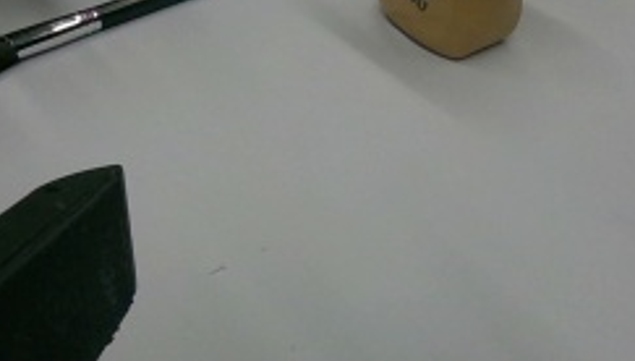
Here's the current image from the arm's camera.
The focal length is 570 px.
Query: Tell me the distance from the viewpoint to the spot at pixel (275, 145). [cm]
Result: ~26.2 cm
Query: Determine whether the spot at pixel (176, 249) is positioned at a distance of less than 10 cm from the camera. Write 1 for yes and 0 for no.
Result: 0
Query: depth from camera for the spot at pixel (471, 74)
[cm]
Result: ~30.6 cm
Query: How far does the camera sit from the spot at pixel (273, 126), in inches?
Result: ~10.6 in
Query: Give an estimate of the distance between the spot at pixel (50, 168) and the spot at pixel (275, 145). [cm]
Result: ~9.5 cm
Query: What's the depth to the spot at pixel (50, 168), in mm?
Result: ~247 mm
